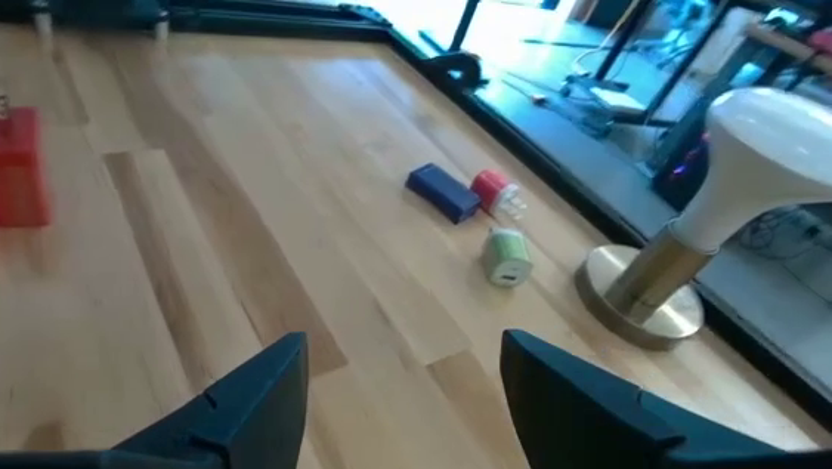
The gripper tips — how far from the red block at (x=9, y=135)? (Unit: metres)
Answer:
~0.274 m.
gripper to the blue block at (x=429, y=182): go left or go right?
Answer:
Right.
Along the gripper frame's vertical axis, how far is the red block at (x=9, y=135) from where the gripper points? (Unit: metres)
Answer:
Up 0.030 m.
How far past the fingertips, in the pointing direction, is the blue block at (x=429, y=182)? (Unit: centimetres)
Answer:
~32.5 cm.
